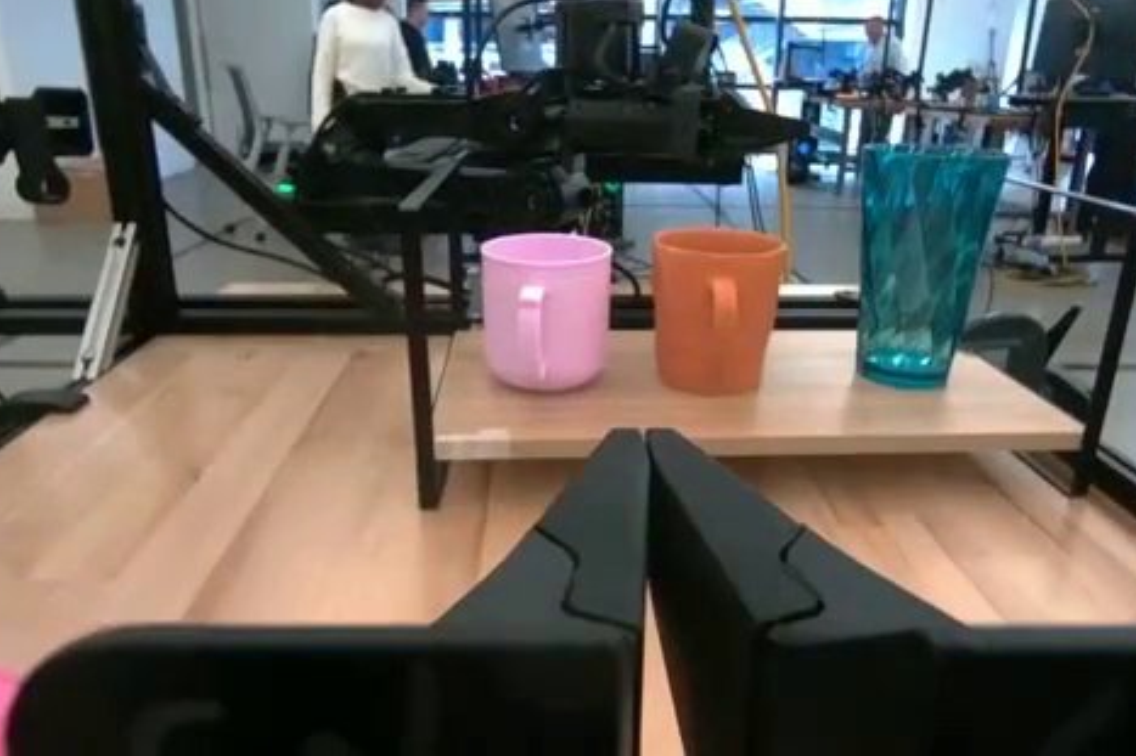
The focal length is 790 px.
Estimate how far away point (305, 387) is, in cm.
63.9
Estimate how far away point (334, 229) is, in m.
0.658
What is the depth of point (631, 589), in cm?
6.3
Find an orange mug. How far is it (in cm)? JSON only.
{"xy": [716, 261], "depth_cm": 48.8}
